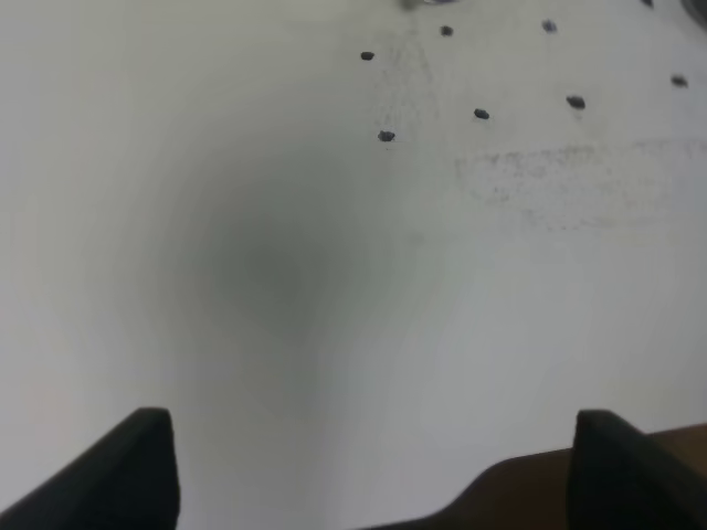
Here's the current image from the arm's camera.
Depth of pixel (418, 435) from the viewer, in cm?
40.7 cm
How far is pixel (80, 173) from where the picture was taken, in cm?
43.4 cm
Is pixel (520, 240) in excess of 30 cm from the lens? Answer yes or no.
yes
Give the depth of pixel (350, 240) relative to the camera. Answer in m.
0.437 m
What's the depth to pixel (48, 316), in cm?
40.7 cm
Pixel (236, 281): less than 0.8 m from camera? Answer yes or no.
yes
